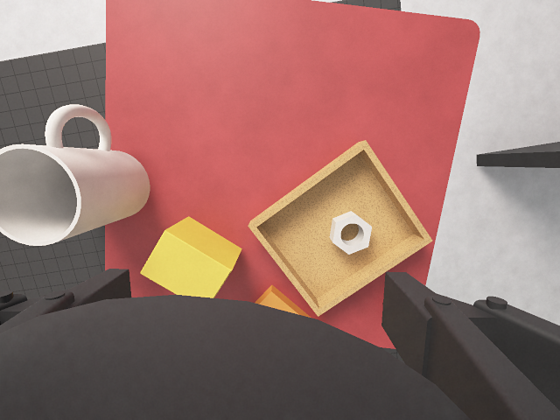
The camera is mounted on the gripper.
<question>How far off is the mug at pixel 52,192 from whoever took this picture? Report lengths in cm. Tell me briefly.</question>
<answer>Maybe 26.2 centimetres.</answer>
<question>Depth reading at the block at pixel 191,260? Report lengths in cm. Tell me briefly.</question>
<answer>Looks like 25.2 centimetres.</answer>
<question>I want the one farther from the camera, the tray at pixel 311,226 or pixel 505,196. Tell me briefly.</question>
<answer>Pixel 505,196.</answer>
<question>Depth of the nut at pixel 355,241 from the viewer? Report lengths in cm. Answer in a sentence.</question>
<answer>It's about 30.1 centimetres away.</answer>
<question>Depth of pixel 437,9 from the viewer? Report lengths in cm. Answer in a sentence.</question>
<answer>The depth is 111.3 centimetres.</answer>
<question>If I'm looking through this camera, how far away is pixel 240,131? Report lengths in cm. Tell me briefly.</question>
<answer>Roughly 29.6 centimetres from the viewpoint.</answer>
